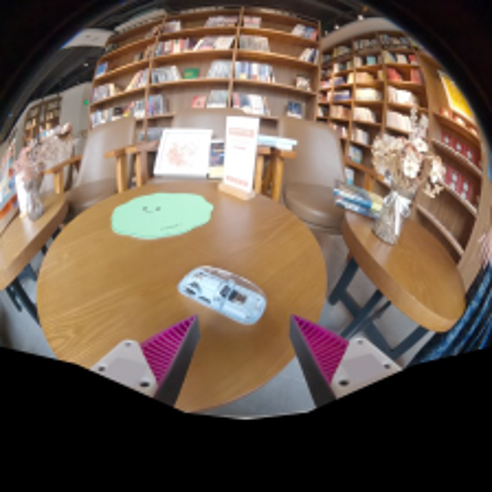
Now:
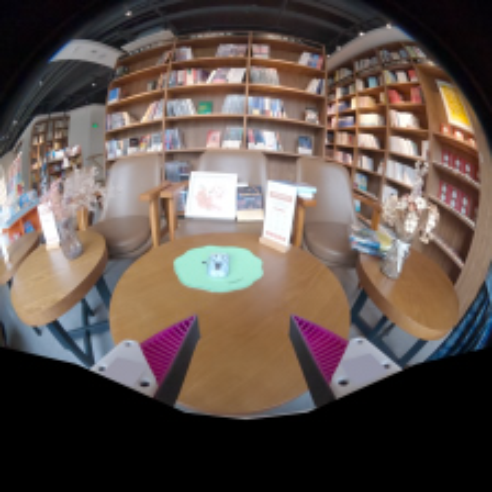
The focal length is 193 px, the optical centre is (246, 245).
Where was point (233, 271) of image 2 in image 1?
[173, 216]
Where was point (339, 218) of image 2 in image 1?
[326, 181]
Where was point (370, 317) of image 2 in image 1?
[359, 294]
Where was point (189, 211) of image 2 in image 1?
[159, 169]
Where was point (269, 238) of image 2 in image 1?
[229, 184]
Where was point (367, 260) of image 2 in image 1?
[356, 219]
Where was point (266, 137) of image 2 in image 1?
[253, 101]
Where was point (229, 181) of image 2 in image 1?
[203, 137]
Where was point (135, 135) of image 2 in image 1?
[119, 104]
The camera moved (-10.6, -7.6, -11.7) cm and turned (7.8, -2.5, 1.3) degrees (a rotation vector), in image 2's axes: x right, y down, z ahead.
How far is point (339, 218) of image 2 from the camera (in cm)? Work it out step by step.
Match in image 1: (326, 181)
Lens distortion: too large to triangulate
Estimated depth ≈ 123.2 cm
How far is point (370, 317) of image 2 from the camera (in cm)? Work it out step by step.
Match in image 1: (359, 294)
Lens distortion: too large to triangulate
Estimated depth ≈ 101.6 cm
